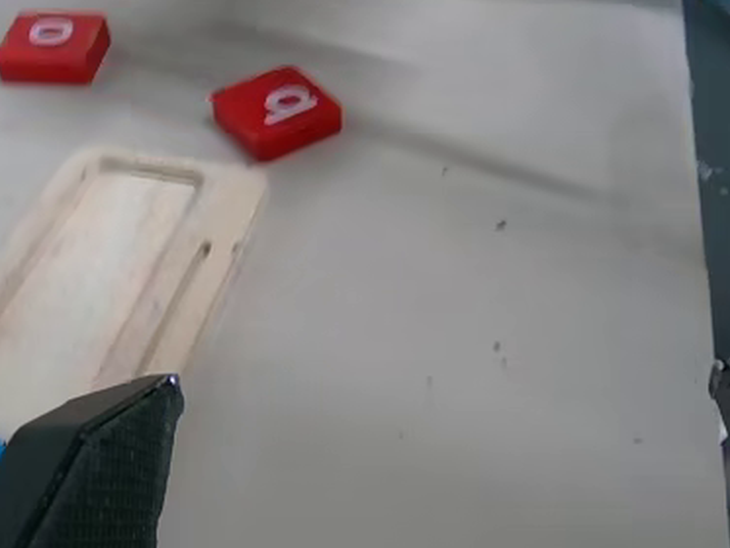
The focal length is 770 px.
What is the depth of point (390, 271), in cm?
20.4
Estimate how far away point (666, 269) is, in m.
0.21
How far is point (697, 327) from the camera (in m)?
0.20
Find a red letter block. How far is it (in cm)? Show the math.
Location: (274, 112)
Edges: (228, 131), (325, 94)
Size in the image = √((325 − 228)² + (131 − 94)²) = 104 px
Physical size ≈ 3.2 cm
Depth = focal length × physical size ÷ size in the image = 770 × 3.2 ÷ 104 = 23.7 cm
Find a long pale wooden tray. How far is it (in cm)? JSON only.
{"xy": [100, 292], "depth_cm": 19.2}
